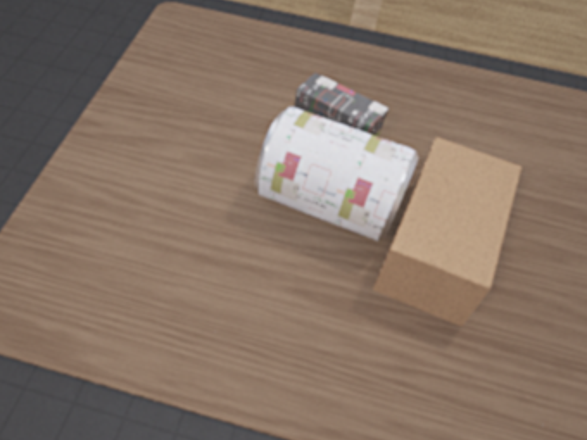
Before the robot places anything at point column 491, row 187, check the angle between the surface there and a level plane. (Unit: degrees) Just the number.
0

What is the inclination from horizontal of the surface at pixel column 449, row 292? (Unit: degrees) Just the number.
90

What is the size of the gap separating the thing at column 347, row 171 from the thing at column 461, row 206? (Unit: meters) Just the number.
0.006

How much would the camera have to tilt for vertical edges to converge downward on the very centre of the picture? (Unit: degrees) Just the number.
40

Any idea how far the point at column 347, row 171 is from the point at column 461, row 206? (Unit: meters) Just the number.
0.088

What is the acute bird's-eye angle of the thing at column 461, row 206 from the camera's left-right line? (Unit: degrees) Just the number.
68

